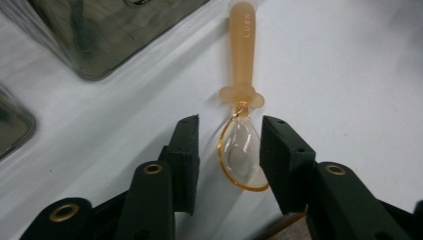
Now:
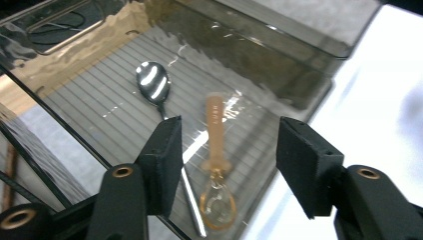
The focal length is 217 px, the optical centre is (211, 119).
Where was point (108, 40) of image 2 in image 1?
out of view
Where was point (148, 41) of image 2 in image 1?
out of view
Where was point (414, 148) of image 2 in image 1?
[371, 17]
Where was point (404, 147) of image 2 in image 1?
[361, 14]
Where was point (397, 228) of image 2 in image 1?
on the gripper
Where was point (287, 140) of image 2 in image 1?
on the gripper
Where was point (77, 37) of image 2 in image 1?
out of view
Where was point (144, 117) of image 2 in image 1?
out of view
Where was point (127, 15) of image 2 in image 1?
out of view
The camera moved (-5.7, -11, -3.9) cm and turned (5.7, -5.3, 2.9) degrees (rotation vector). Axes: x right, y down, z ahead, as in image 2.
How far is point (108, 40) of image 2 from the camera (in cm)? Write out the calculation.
In image 1: out of view, so can't triangulate
Depth ≈ 27.8 cm
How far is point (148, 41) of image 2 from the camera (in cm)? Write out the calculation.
In image 1: out of view, so can't triangulate
Depth ≈ 29.1 cm
